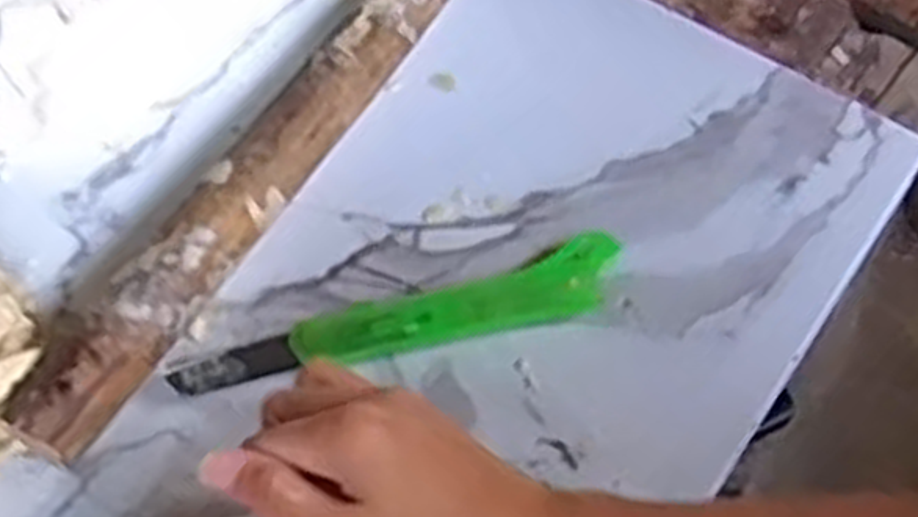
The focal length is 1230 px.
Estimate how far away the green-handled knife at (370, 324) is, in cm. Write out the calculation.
Edges: (180, 395), (618, 261)
Physical size across the view ≈ 19.7 cm
Apparent size = √((618 - 180)² + (395 - 261)²) = 458 px
Distance from the camera = focal length · physical size / apparent size = 1230 · 19.7 / 458 = 52.9 cm
